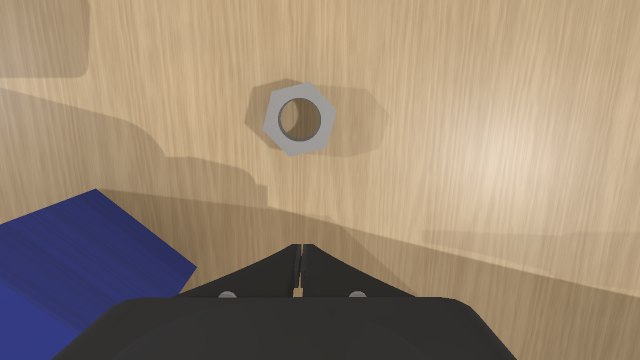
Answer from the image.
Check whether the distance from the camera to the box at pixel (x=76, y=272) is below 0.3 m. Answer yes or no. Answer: Yes.
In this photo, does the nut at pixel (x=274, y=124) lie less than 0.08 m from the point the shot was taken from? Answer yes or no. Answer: No.
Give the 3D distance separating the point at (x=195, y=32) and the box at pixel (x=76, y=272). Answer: 0.120 m.
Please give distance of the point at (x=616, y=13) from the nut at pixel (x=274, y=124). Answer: 0.186 m.
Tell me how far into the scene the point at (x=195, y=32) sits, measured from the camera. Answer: 0.159 m.
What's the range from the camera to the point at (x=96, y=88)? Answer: 0.163 m.
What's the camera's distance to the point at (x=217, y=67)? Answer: 0.163 m.
